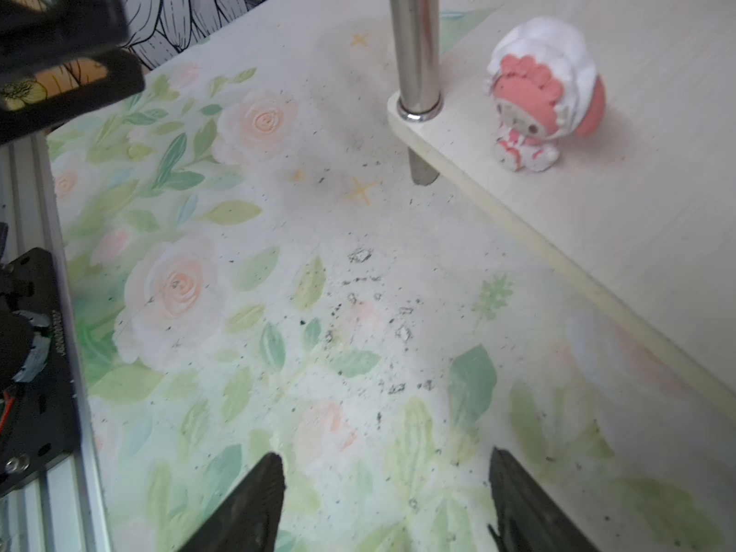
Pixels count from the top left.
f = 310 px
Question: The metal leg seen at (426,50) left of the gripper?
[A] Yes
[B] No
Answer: B

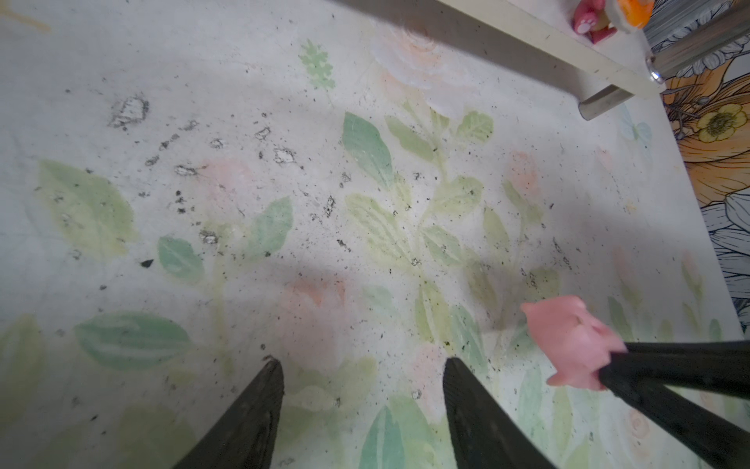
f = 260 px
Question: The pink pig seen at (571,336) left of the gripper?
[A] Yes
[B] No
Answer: B

